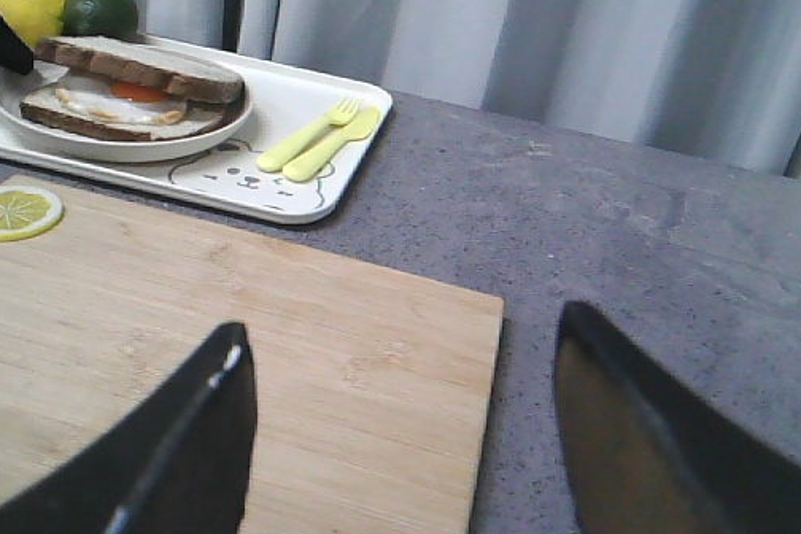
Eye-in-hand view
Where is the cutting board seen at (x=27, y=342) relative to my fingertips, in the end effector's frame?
left: 0.182 metres, then down: 0.147 metres, then forward: 0.226 metres

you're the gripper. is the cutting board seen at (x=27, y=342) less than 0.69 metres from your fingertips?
yep

